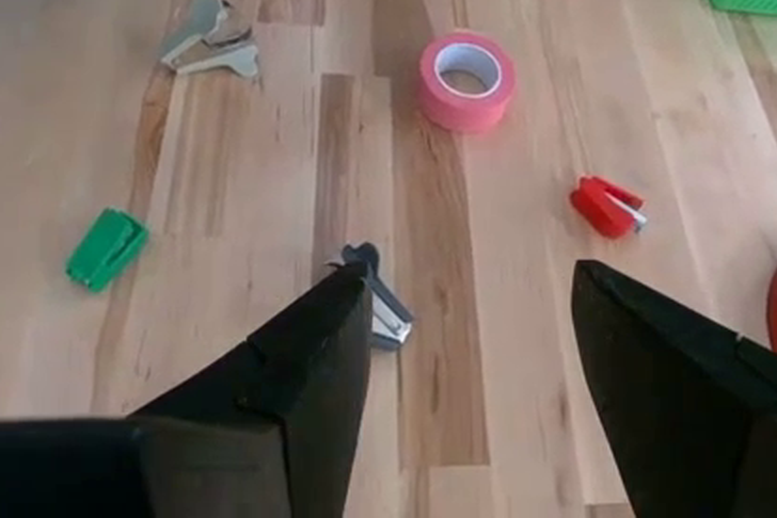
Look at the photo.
> i wonder if the pink tape roll at pixel 463,53 is wider than 10 cm
no
> Checking: how far is the pink tape roll at pixel 463,53 from my camera right now? In centimetres, please. Leave out the unit.
39.3
